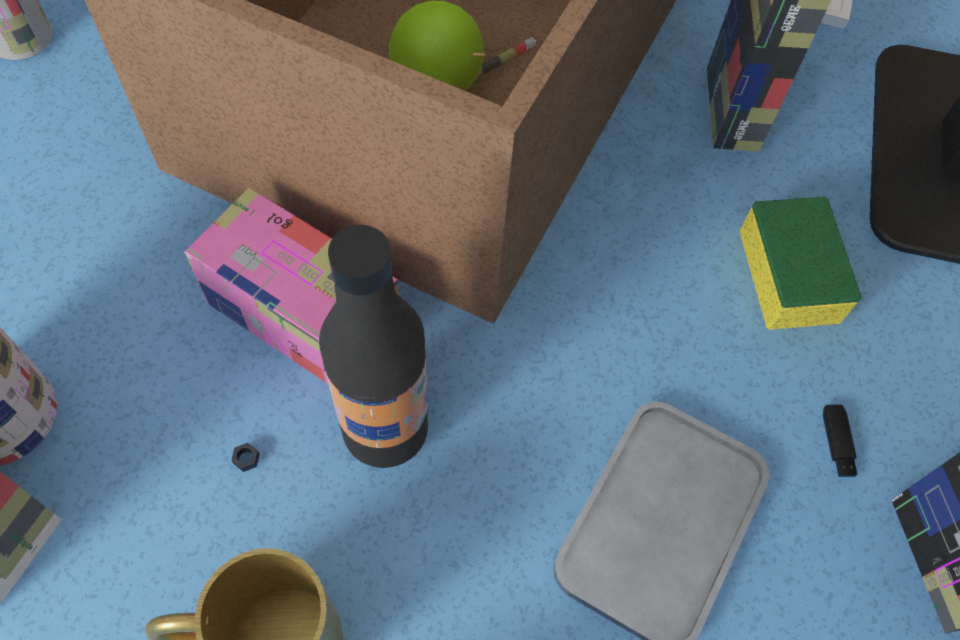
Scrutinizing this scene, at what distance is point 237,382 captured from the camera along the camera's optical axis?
66.2 cm

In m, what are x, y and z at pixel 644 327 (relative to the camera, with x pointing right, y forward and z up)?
(0.123, 0.695, -0.006)

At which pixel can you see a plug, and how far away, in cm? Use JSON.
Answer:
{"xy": [840, 440], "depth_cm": 64.9}

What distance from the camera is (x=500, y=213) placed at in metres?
0.566

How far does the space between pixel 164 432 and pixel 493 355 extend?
0.777 ft

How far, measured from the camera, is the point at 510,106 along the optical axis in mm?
506

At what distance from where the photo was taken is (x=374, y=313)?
473 millimetres

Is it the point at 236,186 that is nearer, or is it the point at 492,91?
the point at 236,186

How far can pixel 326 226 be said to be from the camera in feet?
2.261

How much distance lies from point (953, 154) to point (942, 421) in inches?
8.88

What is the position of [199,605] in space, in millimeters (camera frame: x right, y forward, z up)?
(-150, 497, -153)

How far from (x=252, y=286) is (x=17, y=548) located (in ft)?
0.710

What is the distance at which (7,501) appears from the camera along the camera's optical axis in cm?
54.4

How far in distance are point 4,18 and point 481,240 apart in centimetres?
45.4

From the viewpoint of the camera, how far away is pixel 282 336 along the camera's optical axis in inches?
25.20

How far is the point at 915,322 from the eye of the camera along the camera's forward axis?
0.705 meters

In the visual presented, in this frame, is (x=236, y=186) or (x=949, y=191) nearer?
(x=236, y=186)

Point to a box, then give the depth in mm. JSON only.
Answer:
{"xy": [268, 276], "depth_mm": 618}

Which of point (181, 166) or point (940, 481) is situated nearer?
point (940, 481)
